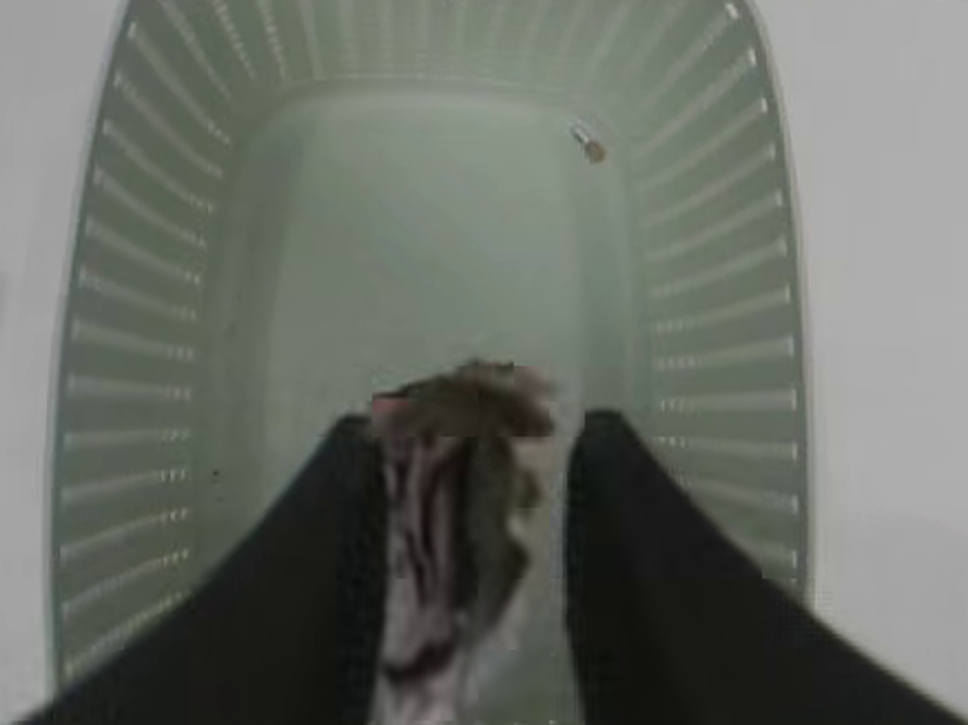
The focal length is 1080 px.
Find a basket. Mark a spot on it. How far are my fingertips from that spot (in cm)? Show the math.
Where the fingertips would meet: at (472, 444), depth ≈ 12.1 cm
Basket: at (393, 154), depth ≈ 33.0 cm
Ahead = object depth - fingertip depth = 33.0 - 12.1 = 20.9 cm
Right of the fingertips ≈ -2.6 cm
Down from the fingertips ≈ -4.5 cm
Total distance = sqrt(ahead^2 + right^2 + down^2) = sqrt(20.9^2 + (-2.6)^2 + (-4.5)^2) = 21.5 cm
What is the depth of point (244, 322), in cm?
31.5
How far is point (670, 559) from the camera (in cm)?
8.6
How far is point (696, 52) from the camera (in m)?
0.278
